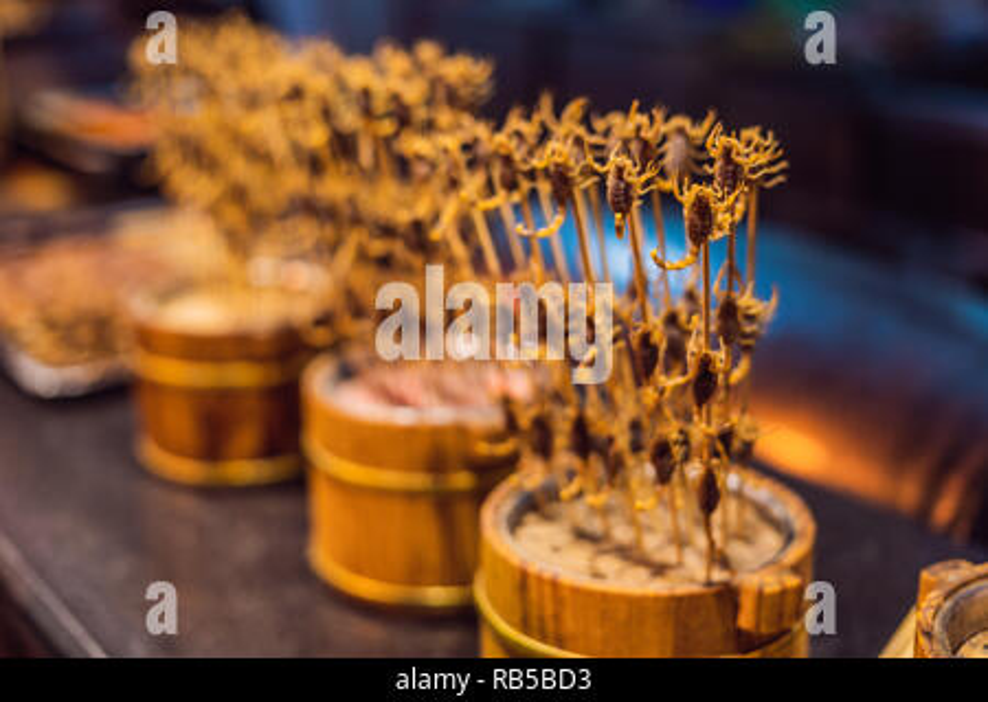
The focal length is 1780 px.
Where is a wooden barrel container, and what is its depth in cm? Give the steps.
Position in the image: (642, 613)
Edges: (475, 595), (800, 595)
Apparent span = 800 - 475 = 325 px
Physical span: about 17.3 cm
Distance = focal length * physical span / apparent span = 1780 * 17.3 / 325 = 94.8 cm
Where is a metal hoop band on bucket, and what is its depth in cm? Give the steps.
Position in the image: (554, 652)
Edges: (484, 621), (804, 652)
Apparent span = sqrt((804 - 484)^2 + (652 - 621)^2) = 321 px
Physical span: about 17.7 cm
Distance = focal length * physical span / apparent span = 1780 * 17.7 / 321 = 98.1 cm
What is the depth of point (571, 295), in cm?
95.6
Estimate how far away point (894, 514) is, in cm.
126.8
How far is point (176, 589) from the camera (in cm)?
121.3
